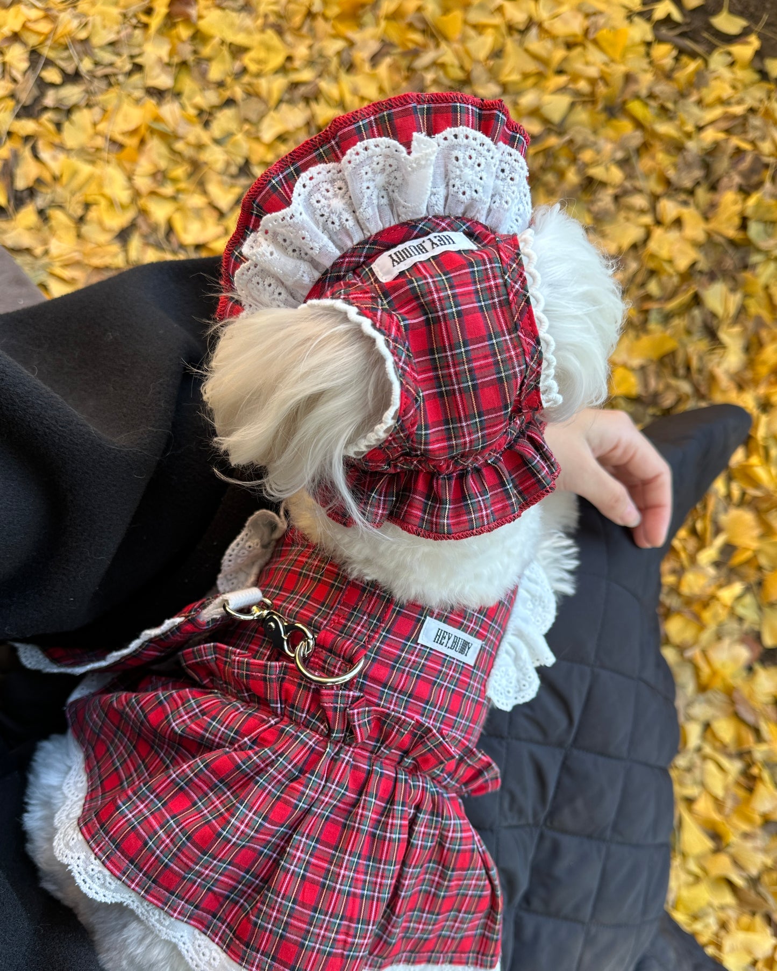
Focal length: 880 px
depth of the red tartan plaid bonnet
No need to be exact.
31 cm, roughly.
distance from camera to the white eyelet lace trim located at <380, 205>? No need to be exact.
Estimated at 33 cm.
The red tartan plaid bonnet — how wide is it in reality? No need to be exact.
Somewhere near 12 cm.
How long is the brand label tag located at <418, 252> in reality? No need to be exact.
Estimated 4 cm.
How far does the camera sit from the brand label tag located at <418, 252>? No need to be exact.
About 32 cm.
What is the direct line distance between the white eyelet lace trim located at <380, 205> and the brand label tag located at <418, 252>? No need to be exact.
Just about 3 cm.
